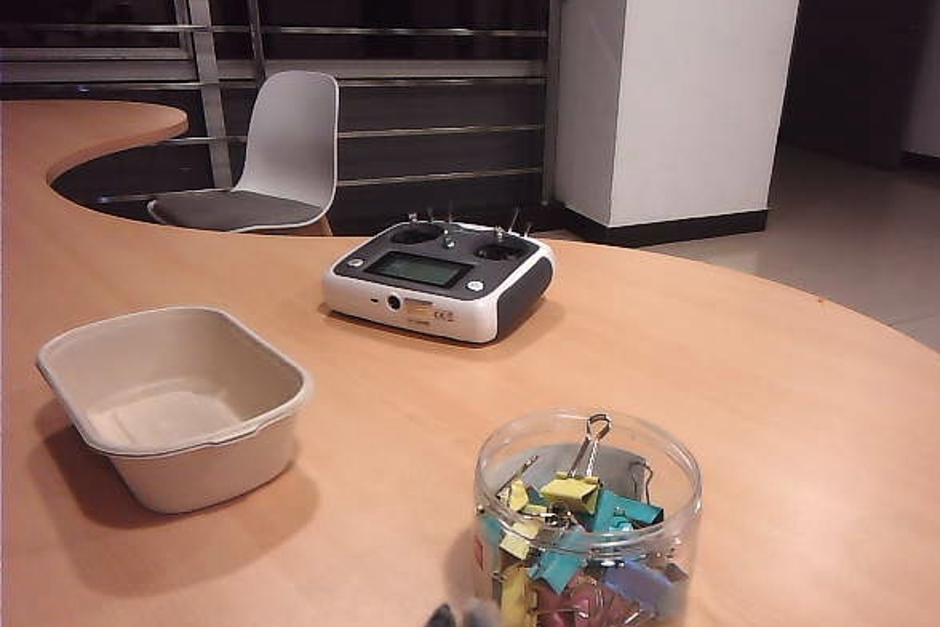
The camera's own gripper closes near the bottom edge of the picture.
Question: What is the forward (approach-axis) distance from the jaw tips to the clip tub located at (589, 539)?
Answer: 5.3 inches more.

Question: do i go right to grab the clip tub located at (589, 539)?
Answer: Yes.

